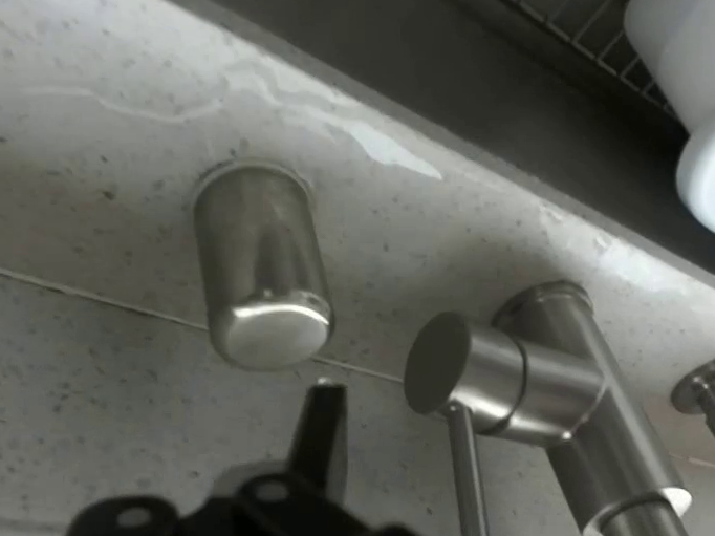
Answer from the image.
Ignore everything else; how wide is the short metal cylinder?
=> approx. 4 centimetres
